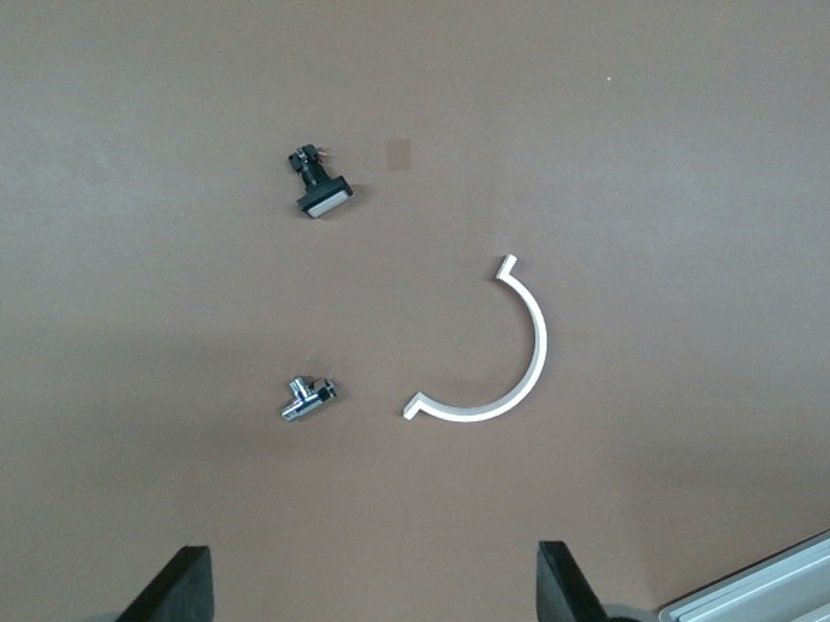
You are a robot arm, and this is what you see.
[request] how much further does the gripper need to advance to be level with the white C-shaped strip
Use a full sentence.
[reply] Along the gripper's pointing direction, the white C-shaped strip lies ahead of the fingertips by 16.0 inches.
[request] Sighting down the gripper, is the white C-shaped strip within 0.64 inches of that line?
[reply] no
